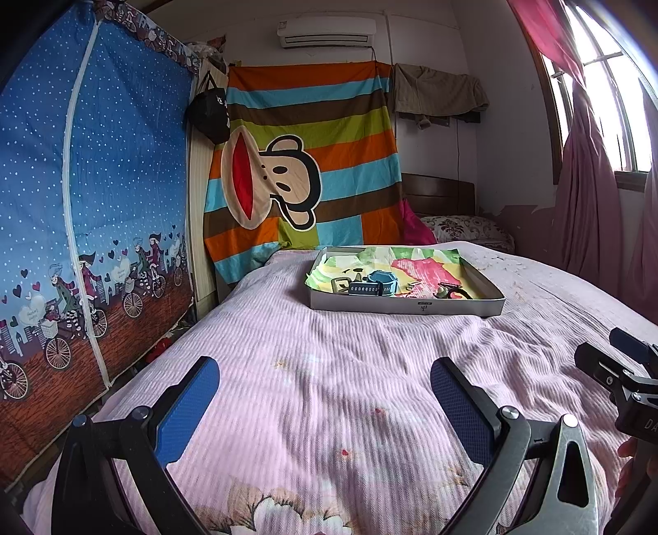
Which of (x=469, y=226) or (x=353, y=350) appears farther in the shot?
(x=469, y=226)

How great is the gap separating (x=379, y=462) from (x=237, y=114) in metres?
1.856

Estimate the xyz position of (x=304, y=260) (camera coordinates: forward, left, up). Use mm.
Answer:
(616, 51, 64)

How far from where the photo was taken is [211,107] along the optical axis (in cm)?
93.0

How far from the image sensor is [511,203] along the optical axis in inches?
49.57

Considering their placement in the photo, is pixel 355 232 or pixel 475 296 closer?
pixel 475 296

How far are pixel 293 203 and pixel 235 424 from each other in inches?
58.62

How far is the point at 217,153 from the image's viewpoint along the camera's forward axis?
52.30 inches

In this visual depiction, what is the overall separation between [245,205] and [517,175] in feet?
5.638

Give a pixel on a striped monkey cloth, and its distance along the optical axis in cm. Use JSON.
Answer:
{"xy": [304, 173], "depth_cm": 156.1}

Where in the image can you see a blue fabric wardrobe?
(82, 197)

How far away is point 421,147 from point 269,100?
45.99 inches

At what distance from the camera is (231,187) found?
1367mm

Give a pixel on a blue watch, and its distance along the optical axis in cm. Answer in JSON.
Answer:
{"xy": [376, 284], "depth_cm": 37.7}

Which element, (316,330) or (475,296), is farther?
(475,296)

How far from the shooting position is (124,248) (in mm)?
652

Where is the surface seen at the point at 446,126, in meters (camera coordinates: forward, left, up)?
(1.539, -0.952, 1.263)

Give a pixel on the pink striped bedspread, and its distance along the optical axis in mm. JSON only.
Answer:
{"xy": [350, 362], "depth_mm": 272}

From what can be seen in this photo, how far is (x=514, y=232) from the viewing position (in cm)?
126.6

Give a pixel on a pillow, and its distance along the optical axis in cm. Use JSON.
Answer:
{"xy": [469, 230], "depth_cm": 128.5}

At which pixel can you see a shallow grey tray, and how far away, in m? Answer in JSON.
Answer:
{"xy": [407, 306], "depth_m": 0.375}

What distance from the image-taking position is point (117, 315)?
634 mm

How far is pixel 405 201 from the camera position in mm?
1513
